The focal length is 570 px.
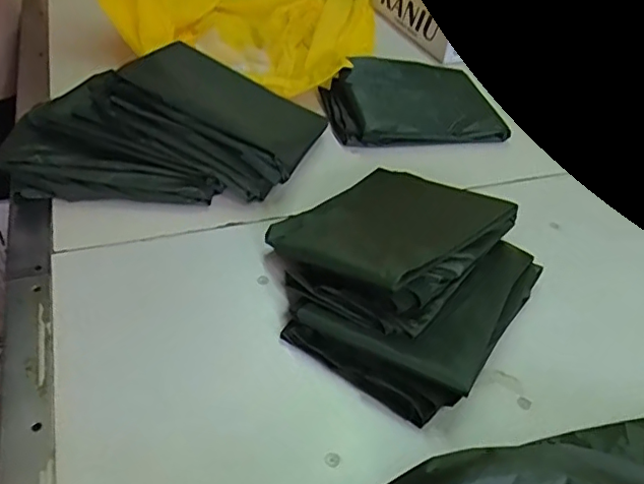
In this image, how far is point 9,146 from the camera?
823mm

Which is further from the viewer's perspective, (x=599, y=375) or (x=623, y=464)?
(x=599, y=375)

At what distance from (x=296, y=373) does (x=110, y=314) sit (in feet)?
0.778

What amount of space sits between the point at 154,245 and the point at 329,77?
52.6 centimetres

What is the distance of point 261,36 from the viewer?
4.245 feet

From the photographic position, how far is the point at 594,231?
86.2 cm

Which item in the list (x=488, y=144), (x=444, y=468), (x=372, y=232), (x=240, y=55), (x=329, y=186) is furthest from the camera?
(x=240, y=55)

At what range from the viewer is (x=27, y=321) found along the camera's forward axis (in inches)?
25.19

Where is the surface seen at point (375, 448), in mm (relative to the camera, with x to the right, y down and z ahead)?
(52, 202, 556)

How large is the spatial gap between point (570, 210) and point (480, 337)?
15.24 inches

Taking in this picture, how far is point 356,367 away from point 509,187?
47.7 centimetres

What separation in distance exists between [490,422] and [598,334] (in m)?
0.210

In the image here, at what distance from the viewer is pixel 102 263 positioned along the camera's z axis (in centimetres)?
72.7

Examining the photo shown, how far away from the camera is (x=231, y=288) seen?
697 millimetres

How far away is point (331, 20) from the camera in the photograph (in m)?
1.346

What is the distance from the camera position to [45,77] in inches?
51.36

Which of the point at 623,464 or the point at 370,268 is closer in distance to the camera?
the point at 623,464

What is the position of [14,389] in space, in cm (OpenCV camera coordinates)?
(-30.7, 14.8, 57.0)

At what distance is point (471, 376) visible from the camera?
1.892 ft

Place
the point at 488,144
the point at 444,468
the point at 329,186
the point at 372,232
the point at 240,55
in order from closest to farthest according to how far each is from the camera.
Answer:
1. the point at 444,468
2. the point at 372,232
3. the point at 329,186
4. the point at 488,144
5. the point at 240,55

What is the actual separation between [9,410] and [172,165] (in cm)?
38.5

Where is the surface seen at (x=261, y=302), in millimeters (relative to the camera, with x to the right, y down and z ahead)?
(-72, 72, 682)
